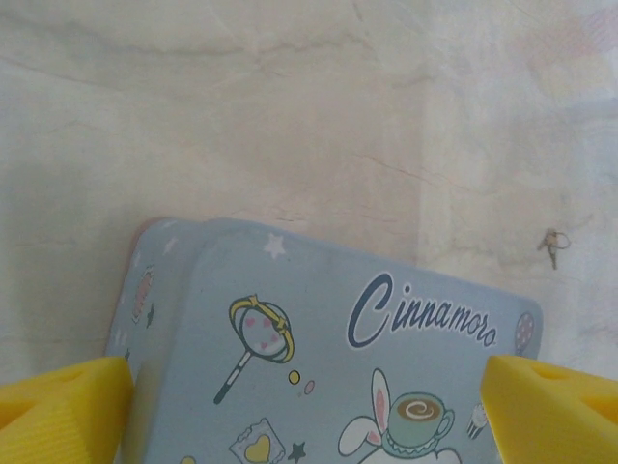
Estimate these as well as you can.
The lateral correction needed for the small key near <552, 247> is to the right.
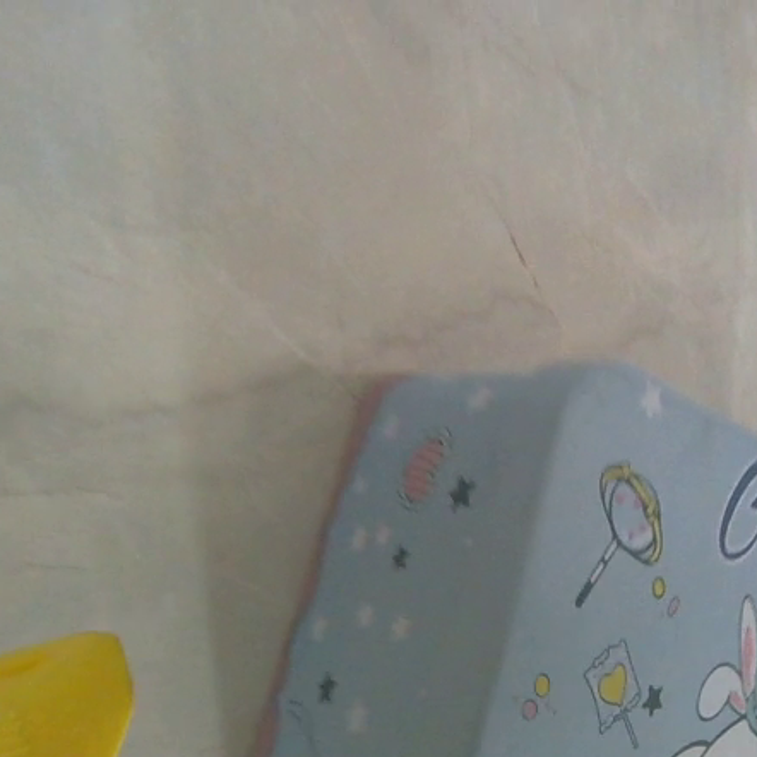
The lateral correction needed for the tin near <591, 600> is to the right.
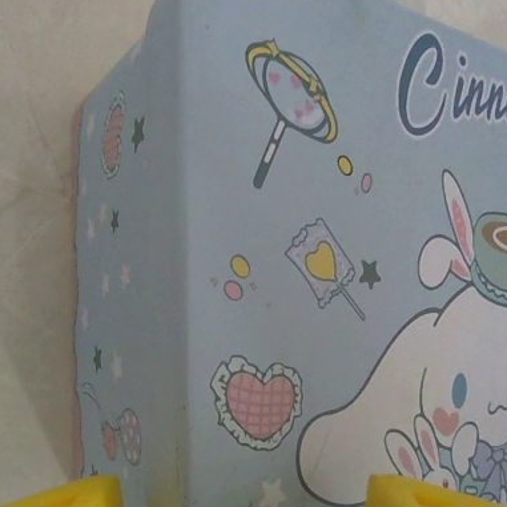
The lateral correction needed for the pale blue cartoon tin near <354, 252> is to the right.
